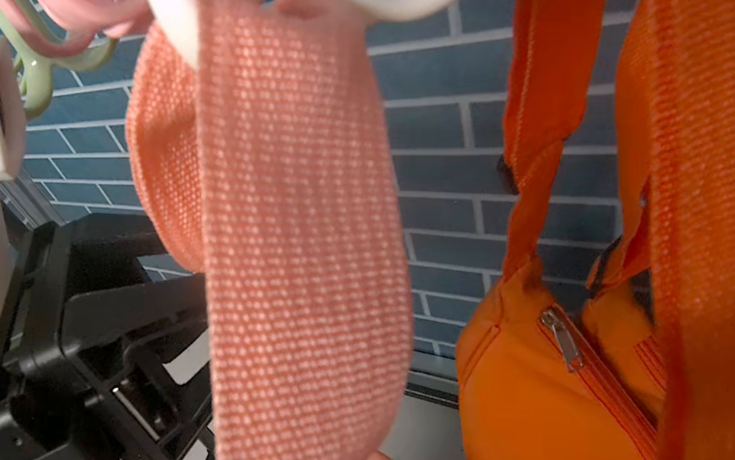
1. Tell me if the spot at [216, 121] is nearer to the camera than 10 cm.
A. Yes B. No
A
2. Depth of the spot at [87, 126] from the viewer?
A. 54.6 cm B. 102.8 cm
A
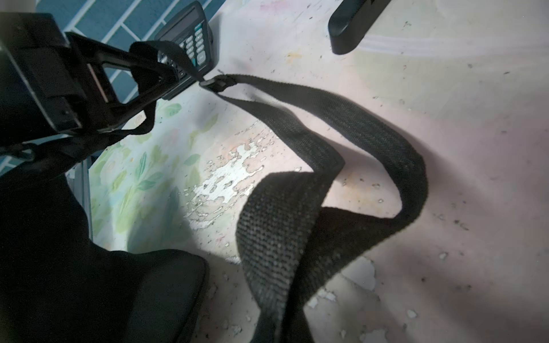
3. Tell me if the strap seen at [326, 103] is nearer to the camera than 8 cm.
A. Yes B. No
B
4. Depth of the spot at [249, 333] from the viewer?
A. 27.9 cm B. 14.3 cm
B
